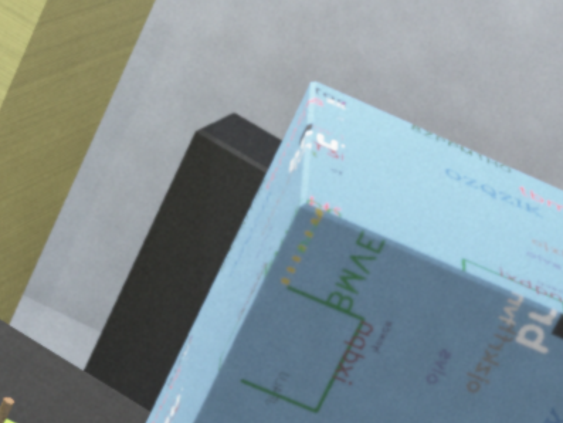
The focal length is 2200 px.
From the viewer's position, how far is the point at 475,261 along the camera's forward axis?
1.275 feet

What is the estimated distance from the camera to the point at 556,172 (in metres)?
2.562

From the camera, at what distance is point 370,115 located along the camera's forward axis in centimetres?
43.4

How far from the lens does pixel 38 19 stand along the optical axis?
6.251 ft

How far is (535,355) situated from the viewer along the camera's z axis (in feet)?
1.271

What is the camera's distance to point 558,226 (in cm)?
42.4

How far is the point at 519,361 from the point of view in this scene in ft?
1.272
